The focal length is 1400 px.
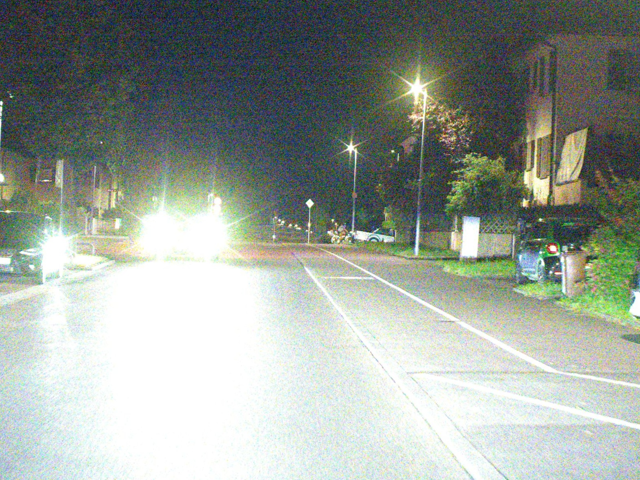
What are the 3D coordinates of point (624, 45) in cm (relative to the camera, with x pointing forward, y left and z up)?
(4712, -1021, 649)

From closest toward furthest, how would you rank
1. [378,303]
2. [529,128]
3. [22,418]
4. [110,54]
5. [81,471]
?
[81,471], [22,418], [378,303], [110,54], [529,128]

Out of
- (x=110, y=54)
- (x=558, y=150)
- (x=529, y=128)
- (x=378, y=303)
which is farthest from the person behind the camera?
(x=529, y=128)

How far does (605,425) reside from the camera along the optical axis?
1009 centimetres

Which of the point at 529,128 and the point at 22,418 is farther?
the point at 529,128

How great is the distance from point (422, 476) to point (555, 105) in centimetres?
4252

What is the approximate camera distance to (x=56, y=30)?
36.5 metres

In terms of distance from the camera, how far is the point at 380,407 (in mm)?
11244

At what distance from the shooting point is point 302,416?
34.9 ft

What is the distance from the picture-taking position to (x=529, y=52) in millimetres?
52701

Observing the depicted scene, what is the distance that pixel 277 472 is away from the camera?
27.1 feet

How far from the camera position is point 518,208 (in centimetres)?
5076

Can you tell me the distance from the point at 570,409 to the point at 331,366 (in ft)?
12.7

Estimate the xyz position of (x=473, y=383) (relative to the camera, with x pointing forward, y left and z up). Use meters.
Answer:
(12.59, -1.38, -1.28)

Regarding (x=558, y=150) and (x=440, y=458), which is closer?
(x=440, y=458)

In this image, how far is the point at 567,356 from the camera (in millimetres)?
15397

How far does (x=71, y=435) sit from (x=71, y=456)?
2.76 feet

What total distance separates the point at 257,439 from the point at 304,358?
5446mm

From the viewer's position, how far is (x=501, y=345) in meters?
16.6

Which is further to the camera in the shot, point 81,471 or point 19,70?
point 19,70

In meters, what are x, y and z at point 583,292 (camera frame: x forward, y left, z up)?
(24.81, -4.66, -0.92)

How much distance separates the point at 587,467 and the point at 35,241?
69.0ft

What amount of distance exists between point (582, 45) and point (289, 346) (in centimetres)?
3325
